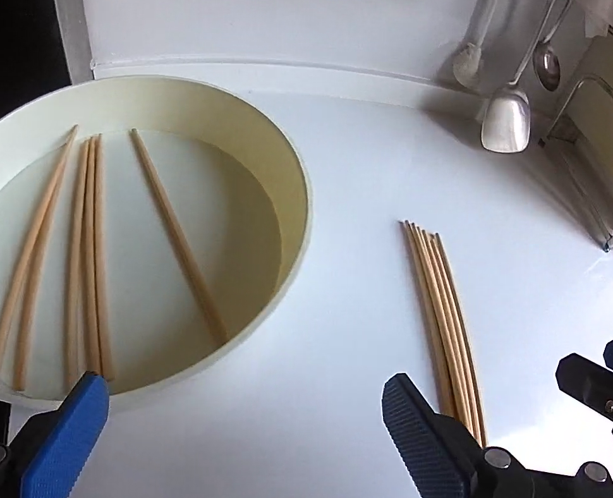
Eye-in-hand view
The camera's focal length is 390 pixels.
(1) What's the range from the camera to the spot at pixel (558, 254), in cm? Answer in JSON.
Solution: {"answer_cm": 39.2}
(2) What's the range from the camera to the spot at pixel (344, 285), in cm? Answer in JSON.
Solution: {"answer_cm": 30.3}
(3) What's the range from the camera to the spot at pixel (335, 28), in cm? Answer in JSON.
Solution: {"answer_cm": 40.7}
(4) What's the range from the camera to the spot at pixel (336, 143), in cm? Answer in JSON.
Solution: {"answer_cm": 41.1}
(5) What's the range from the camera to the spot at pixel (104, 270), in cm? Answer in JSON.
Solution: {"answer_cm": 24.0}
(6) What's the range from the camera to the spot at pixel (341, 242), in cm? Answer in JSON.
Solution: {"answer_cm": 32.9}
